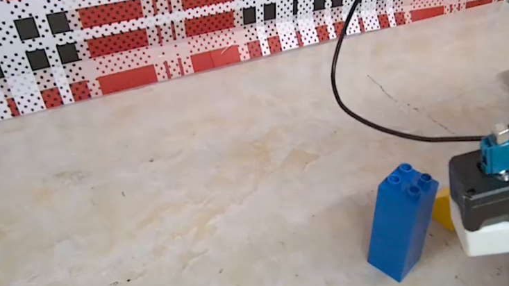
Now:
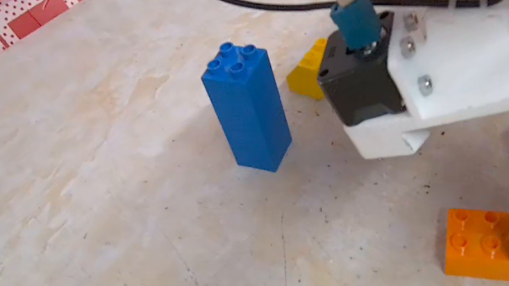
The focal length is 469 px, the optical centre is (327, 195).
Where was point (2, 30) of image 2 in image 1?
[184, 59]
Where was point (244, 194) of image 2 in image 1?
out of view
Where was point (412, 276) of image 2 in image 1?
out of view
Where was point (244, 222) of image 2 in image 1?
out of view
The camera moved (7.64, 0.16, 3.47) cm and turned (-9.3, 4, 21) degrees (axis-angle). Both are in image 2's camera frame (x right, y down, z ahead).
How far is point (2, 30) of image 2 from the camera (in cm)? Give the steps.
Match in image 1: (184, 59)
Lens distortion: small, but non-square pixels can throw off triangulation
Depth ≈ 52.6 cm
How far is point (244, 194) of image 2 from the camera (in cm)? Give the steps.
Match in image 1: out of view, so can't triangulate
Depth ≈ 32.6 cm
